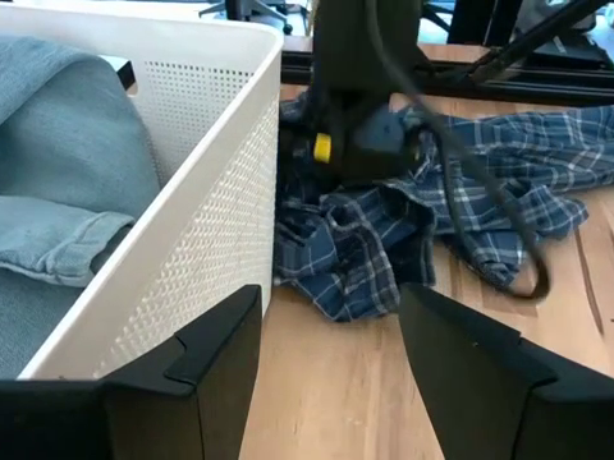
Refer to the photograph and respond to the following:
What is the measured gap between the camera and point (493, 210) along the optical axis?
0.441 metres

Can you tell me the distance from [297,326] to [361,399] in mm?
82

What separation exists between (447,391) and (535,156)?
0.500m

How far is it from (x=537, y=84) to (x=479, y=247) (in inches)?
15.27

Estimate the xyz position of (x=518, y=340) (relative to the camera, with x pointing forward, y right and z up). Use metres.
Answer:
(0.072, 0.036, -0.019)

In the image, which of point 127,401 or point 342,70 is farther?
point 342,70

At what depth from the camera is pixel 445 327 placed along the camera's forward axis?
79 millimetres

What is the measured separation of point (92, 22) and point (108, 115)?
56 millimetres

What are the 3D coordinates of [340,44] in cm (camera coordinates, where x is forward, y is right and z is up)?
(24.8, 2.0, 11.1)

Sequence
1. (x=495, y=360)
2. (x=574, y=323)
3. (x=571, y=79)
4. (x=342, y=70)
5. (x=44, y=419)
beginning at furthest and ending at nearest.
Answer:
(x=571, y=79) > (x=574, y=323) > (x=342, y=70) > (x=495, y=360) > (x=44, y=419)

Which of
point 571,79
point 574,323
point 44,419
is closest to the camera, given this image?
point 44,419

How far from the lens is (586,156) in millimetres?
477

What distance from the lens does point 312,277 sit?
363 mm

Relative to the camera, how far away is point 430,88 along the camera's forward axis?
0.673 metres

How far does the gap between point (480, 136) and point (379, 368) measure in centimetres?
33.2

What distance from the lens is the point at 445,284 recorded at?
0.400m

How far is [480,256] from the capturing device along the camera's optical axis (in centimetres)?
40.5

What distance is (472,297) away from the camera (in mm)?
389

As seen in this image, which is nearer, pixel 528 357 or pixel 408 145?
pixel 528 357

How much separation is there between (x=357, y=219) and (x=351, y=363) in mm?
121

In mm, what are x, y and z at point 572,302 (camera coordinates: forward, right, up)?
(382, 238, -65)

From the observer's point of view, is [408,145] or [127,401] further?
[408,145]

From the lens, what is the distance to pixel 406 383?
331 millimetres
